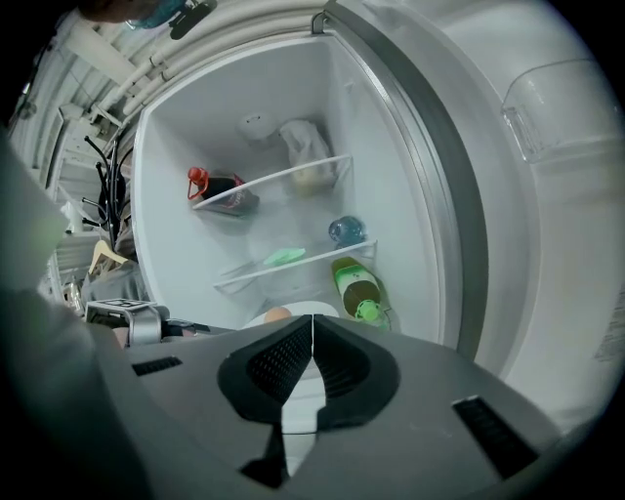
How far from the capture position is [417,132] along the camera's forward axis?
11.6 centimetres

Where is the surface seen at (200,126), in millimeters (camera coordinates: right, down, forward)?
(-289, -309, 260)

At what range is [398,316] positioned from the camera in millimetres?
283

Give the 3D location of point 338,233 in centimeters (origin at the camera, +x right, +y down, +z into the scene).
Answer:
(6.2, -3.4, 37.3)

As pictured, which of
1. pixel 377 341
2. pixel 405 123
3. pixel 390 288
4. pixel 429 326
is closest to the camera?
pixel 377 341

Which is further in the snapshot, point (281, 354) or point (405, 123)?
point (405, 123)

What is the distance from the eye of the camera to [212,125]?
27.5cm

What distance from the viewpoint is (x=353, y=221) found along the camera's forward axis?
35.7 centimetres

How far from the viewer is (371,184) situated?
26.0 centimetres

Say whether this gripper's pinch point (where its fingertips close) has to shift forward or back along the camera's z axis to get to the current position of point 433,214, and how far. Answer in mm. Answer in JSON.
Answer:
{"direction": "forward", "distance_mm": 34}

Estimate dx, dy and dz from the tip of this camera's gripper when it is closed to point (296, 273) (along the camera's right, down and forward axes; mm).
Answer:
(-65, 57, 494)

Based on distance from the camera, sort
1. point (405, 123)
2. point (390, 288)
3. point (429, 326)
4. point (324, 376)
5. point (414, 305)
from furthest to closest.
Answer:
1. point (390, 288)
2. point (414, 305)
3. point (429, 326)
4. point (405, 123)
5. point (324, 376)

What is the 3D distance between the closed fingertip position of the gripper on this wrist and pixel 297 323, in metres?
0.014

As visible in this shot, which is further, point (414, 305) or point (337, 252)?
point (337, 252)

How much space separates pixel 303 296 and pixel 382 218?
44.1 centimetres

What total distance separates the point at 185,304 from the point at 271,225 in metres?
0.417

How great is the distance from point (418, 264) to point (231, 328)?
0.446m

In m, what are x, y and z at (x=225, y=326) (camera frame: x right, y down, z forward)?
(-0.226, 0.202, 0.318)

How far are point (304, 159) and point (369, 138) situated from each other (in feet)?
0.755

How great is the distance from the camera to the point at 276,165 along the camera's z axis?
53.3cm

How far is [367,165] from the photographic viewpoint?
0.814 ft

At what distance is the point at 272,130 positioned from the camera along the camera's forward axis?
1.224ft

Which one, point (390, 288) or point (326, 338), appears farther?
point (390, 288)

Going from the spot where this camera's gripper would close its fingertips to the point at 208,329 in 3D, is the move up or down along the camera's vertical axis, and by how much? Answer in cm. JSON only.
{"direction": "down", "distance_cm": 3.7}

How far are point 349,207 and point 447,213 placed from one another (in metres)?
0.312

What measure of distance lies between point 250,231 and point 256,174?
23.6 centimetres

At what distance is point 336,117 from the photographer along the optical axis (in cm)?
28.3
